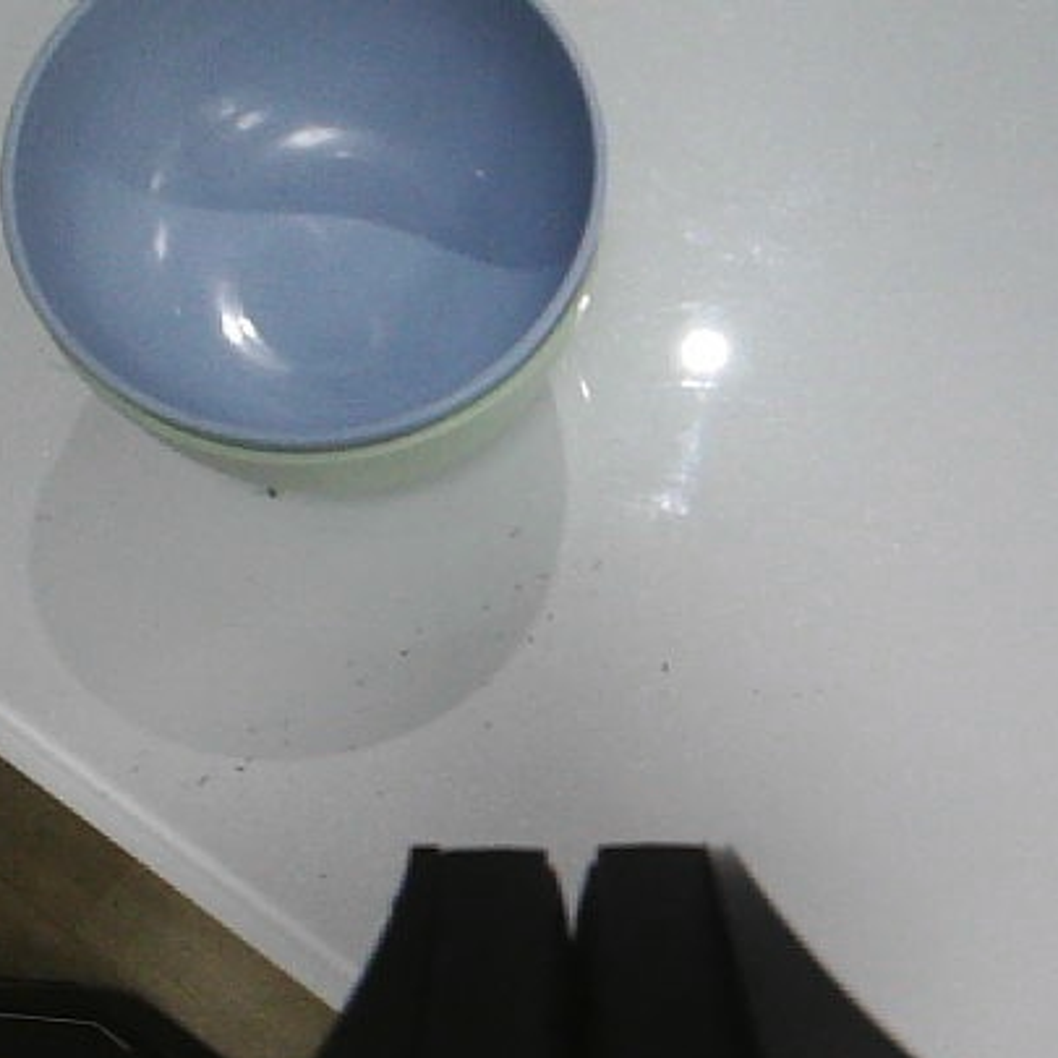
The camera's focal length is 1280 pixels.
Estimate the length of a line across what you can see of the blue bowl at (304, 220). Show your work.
True size ≈ 13.0 cm
Edge pixels: (6, 227), (596, 227)
Size in the image = 596 - 6 = 590 px
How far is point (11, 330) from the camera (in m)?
0.36
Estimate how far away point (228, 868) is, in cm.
30.5
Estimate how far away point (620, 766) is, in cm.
31.4
